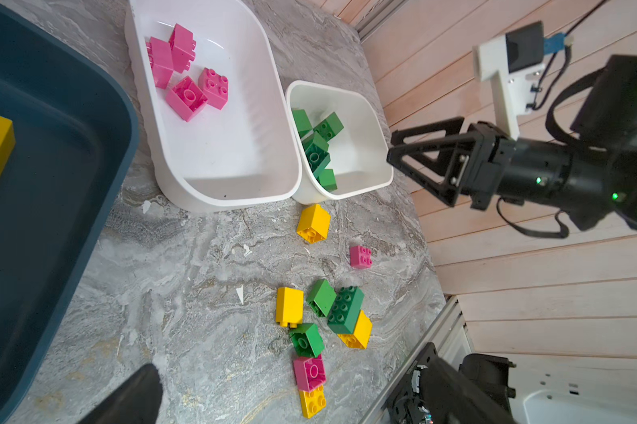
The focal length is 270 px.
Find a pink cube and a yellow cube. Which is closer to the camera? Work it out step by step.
Pink cube: pixel (212, 82), depth ≈ 32.4 cm
Yellow cube: pixel (314, 218), depth ≈ 37.7 cm
Comparison: 32.4 < 37.7
Answer: pink cube
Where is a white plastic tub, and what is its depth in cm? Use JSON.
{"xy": [226, 157], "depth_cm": 33.8}
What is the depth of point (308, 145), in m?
0.408
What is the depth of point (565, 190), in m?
0.251
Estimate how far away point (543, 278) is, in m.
0.598
